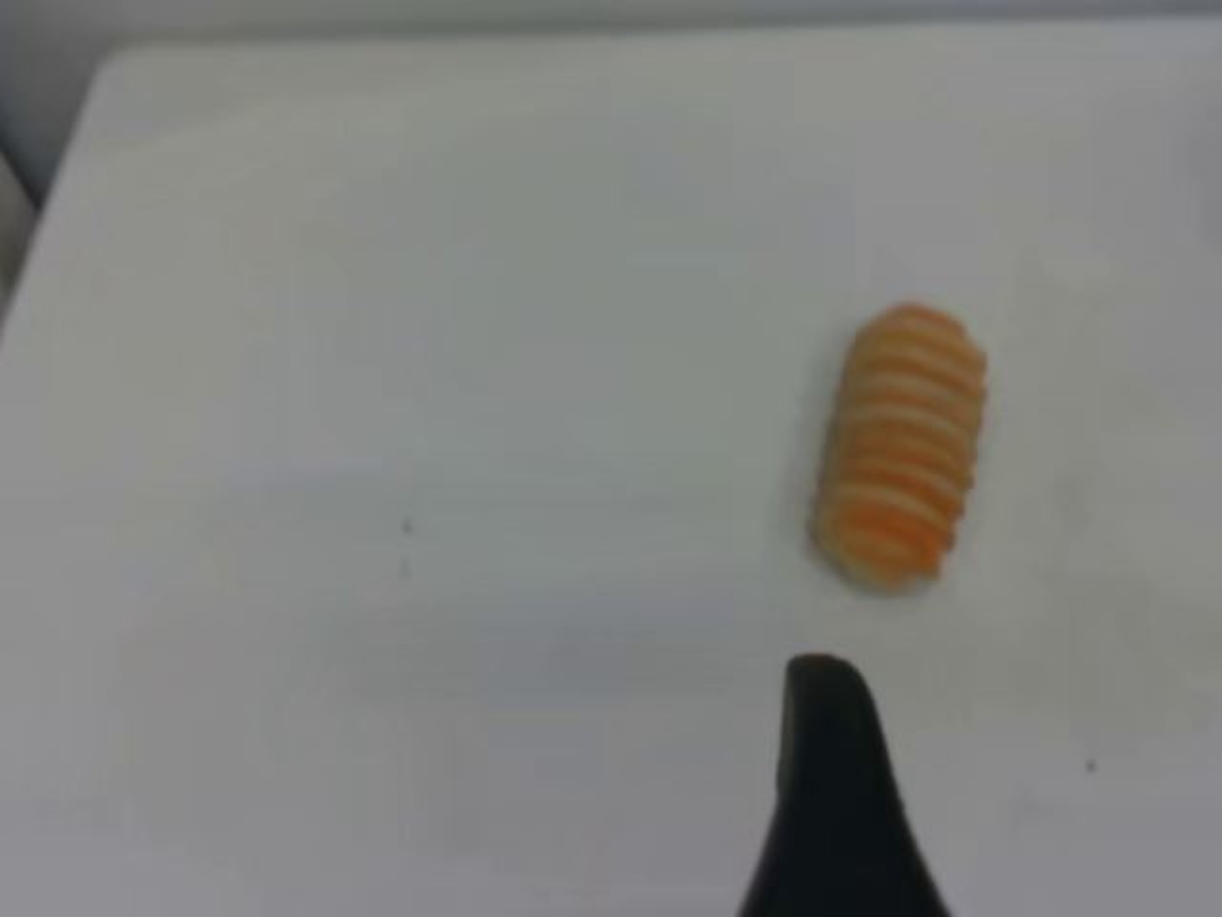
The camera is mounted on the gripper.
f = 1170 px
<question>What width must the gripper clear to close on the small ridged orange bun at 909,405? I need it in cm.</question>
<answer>Best guess: 6.2 centimetres.</answer>
